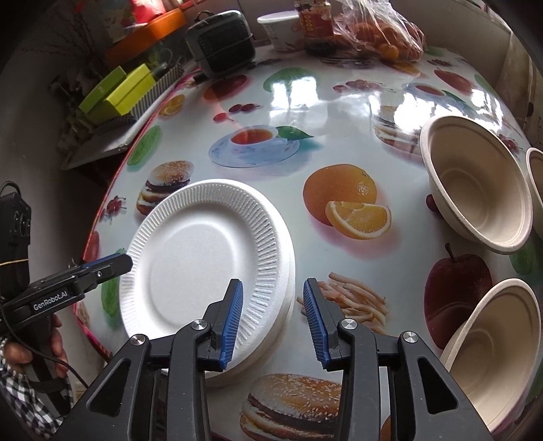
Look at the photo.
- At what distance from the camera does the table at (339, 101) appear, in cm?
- About 21.8 cm.
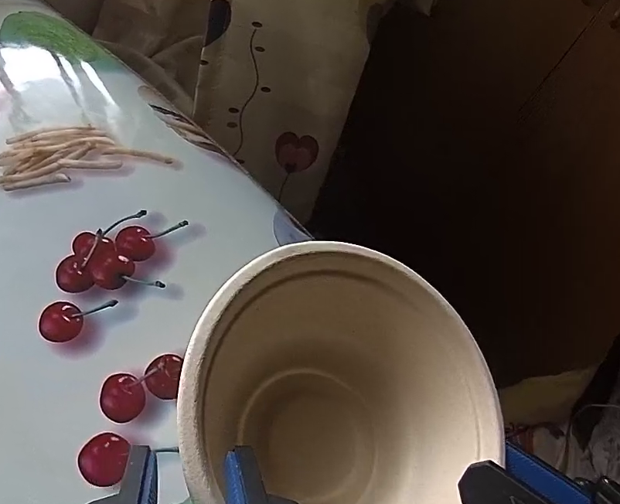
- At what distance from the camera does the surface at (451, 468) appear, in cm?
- About 16.5 cm.
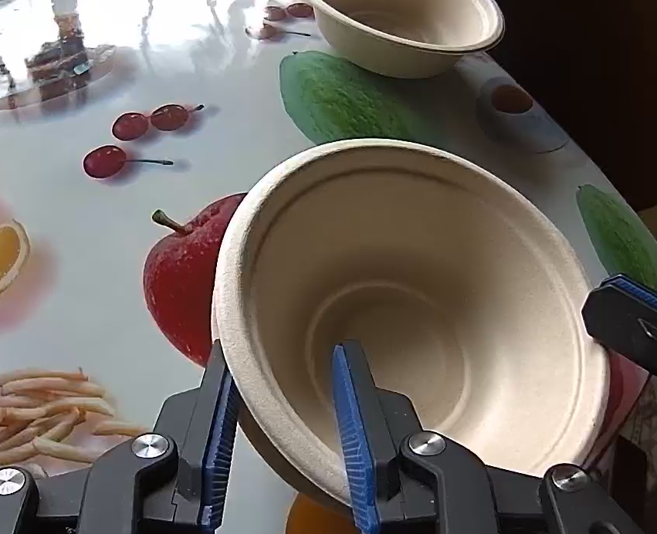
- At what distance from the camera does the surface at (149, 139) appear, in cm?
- About 21.3 cm.
